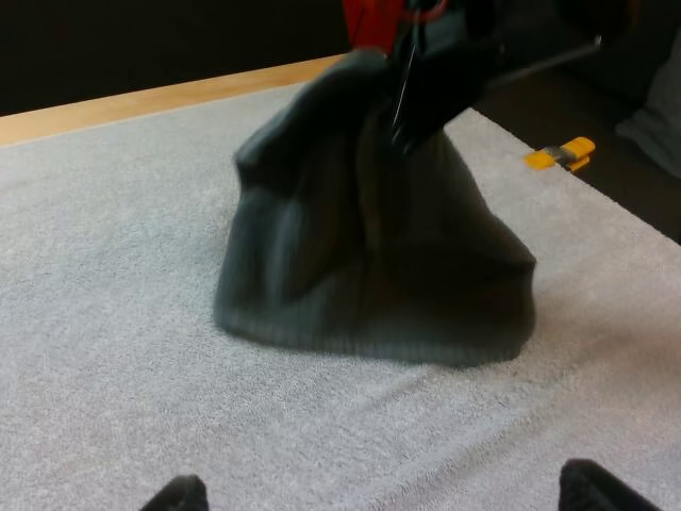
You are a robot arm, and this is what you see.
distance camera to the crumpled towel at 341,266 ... 53.7 cm.
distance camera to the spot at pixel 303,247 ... 52.0 cm.
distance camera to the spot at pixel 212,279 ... 56.7 cm.
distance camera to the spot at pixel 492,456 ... 47.4 cm.
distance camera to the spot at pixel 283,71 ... 87.3 cm.
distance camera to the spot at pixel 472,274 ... 57.4 cm.
